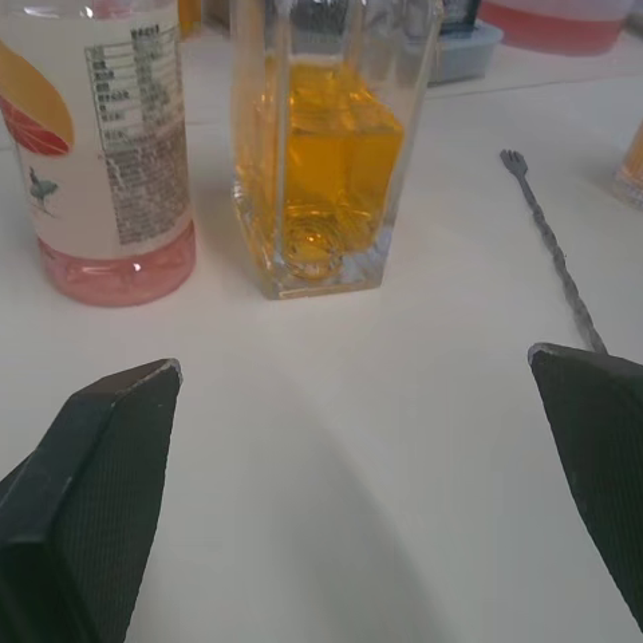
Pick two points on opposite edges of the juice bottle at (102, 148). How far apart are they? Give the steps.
Actual span ≈ 5.6 cm
Edges: (18, 155), (185, 143)
Span in the image = √((185 − 18)² + (155 − 143)²) = 167 px
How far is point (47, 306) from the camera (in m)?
0.217
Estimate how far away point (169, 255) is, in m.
0.207
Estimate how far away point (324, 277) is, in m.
0.224
